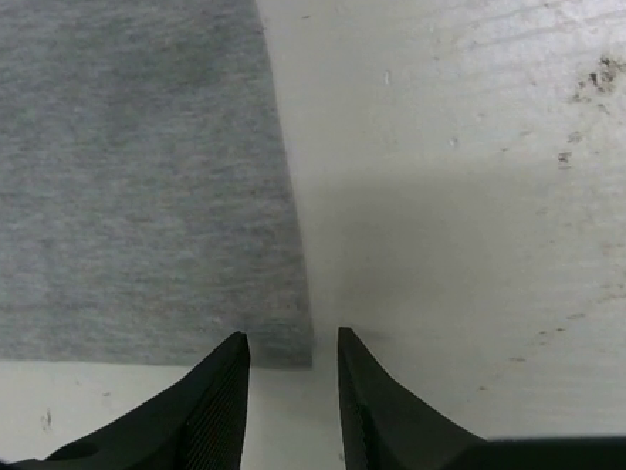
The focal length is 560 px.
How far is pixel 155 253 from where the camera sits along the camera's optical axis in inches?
6.49

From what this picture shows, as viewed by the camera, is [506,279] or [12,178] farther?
[12,178]

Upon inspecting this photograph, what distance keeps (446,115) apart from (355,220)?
0.110 ft

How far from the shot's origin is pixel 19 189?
177 mm

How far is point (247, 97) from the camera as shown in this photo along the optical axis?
0.147 meters

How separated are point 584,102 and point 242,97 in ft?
0.267

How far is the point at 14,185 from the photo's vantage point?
17.8 cm

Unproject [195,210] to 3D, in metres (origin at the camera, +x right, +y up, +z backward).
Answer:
(-0.033, 0.007, -0.158)

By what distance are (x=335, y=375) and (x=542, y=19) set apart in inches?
3.95

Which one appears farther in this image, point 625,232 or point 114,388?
point 114,388

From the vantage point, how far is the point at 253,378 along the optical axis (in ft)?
0.530

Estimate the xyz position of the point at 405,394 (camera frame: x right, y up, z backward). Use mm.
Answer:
(16, -28, -98)

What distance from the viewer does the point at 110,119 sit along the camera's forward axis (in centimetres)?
16.2

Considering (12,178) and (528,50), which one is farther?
(12,178)

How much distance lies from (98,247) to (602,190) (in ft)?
0.456

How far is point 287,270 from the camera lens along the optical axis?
152 mm

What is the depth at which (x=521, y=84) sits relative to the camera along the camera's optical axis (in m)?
0.126

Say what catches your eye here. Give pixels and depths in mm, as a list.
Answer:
- tabletop [493, 137]: 129 mm
